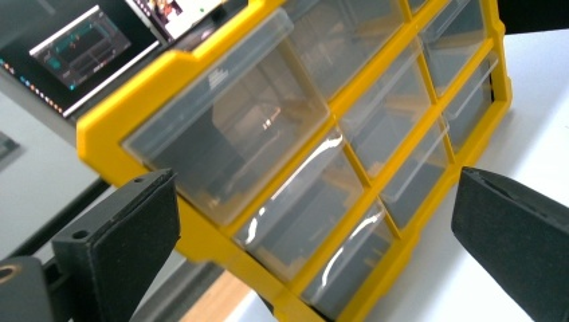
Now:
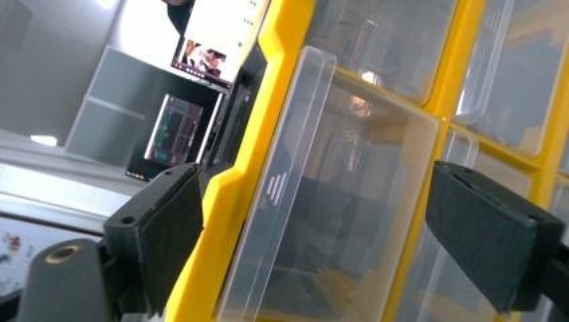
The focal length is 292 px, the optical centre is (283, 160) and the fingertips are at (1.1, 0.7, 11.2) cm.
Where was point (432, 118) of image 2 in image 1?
[329, 111]
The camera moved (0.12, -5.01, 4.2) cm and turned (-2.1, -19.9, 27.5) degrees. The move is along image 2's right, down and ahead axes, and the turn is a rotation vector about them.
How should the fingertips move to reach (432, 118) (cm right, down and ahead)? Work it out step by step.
Match in image 1: (329, 111)
Lens distortion: small
Corrected for the turn = (329, 111) rotated by (2.1, 19.9, -27.5) degrees = (404, 51)
Disparity in y = 51 - 118 = -67 px
Pixels from centre = 51 - 160 = -109 px
Depth = (focal length · move down - pixels from centre · move ahead) / disparity = (292 · (-5.01) - (-109) · 4.2) / (-67) = (-1462.92 - (-457.8)) / (-67) = -1005.12 / (-67) = 15.0 cm
Right of the camera = (x - centre x) · depth / focal length = (432 - 283) · 15.0 / 292 = 7.7 cm
Down from the camera = (y - centre y) · depth / focal length = (118 - 160) · 15.0 / 292 = -2.2 cm
From the fingertips = (right, down, depth) - fingertips = (7.7, -2.2, 15.0) - (1.1, 0.7, 11.2) = (6.6, -2.9, 3.8) cm
If I closed now, would that point be between the fingertips? no
